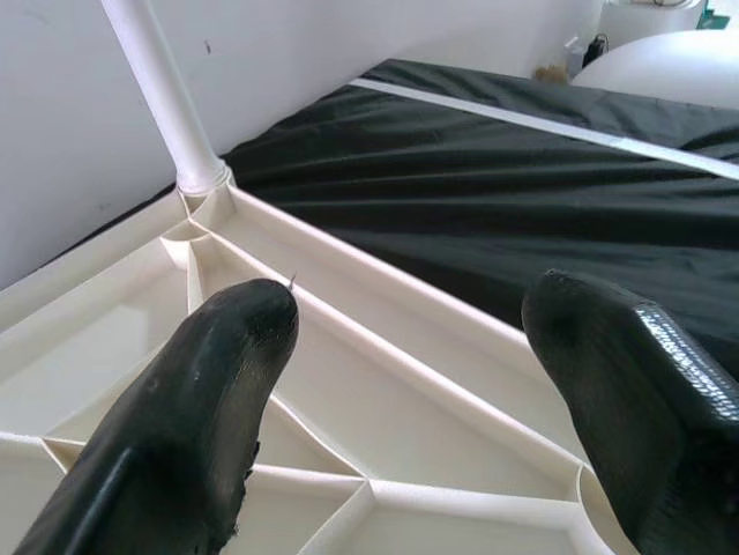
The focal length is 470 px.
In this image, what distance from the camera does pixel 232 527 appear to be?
7.1cm

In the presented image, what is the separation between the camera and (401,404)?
0.947 ft

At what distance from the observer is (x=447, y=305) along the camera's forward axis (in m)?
0.31

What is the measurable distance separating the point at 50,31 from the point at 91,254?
191 millimetres

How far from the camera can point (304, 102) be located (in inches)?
24.61

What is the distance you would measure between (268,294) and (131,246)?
363 millimetres

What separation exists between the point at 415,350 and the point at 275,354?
22.2 cm

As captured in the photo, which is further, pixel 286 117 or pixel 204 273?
pixel 286 117

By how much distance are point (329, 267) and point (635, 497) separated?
30.5cm

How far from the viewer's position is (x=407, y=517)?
22.8 centimetres

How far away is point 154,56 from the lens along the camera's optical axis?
0.33m

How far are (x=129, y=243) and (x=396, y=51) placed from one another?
52.5 cm

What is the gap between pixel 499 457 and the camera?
24.6 cm

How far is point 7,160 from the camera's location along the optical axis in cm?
39.4

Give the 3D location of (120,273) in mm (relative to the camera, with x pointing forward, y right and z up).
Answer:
(373, -202, 3)

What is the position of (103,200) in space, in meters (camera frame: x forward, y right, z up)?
(0.454, -0.263, 0.073)

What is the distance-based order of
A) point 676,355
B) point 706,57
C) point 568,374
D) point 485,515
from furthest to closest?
point 706,57, point 485,515, point 568,374, point 676,355

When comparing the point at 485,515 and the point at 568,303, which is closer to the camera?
the point at 568,303

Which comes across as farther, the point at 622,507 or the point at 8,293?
the point at 8,293

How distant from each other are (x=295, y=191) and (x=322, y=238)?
153mm

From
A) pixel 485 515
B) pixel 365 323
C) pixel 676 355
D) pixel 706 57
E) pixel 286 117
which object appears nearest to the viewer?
pixel 676 355

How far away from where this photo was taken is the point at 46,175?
0.42 m

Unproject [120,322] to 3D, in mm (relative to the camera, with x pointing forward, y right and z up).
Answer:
(344, -186, -33)
